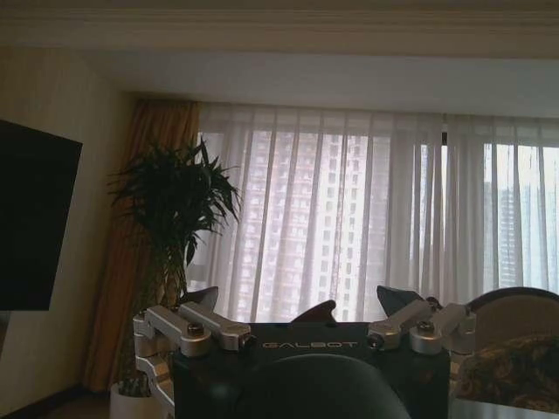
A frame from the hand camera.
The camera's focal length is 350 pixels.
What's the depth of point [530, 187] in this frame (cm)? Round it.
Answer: Approximately 253 centimetres.
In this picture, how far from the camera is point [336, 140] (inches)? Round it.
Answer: The depth is 107 inches.
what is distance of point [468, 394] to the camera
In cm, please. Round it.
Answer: It's 144 centimetres away.
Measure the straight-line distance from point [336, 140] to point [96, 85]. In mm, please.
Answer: Close to 1764 millimetres.
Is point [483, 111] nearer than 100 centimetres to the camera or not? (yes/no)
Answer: no
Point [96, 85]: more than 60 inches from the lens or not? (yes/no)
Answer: yes
